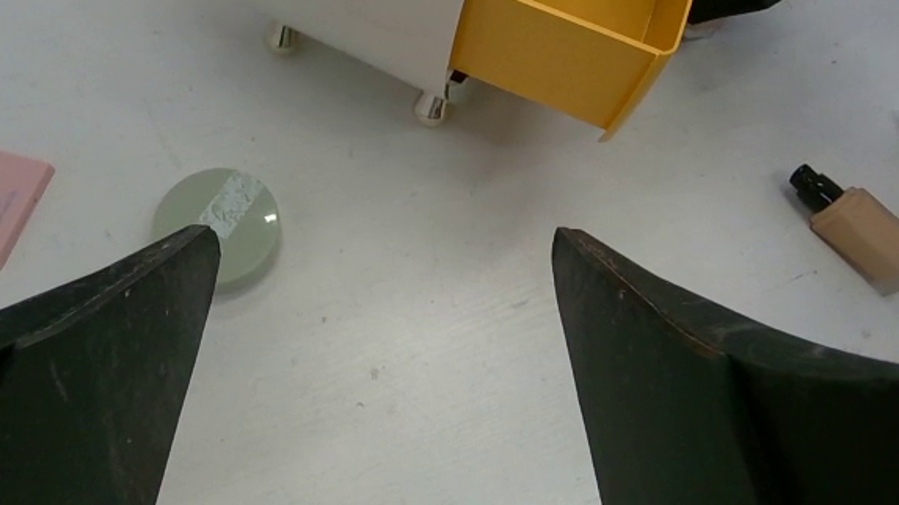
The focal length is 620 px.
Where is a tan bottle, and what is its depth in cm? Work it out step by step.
Location: (866, 237)
Edge pixels: (834, 250), (880, 202)
Span in pixels = sqrt((880 - 834)^2 + (250 - 202)^2) = 66 px
Real span ≈ 4.3 cm
Depth = focal length * real span / span in pixels = 620 * 4.3 / 66 = 40.4 cm
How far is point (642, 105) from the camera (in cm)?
47.7
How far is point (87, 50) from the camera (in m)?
0.45
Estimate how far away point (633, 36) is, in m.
0.36
